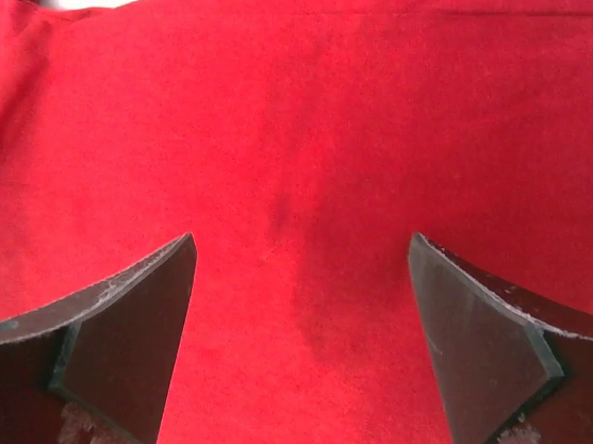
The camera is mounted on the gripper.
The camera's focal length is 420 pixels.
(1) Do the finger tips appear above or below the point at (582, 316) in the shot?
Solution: above
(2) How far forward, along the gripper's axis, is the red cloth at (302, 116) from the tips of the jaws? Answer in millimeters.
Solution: 53 mm
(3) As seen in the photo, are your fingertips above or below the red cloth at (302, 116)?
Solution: below
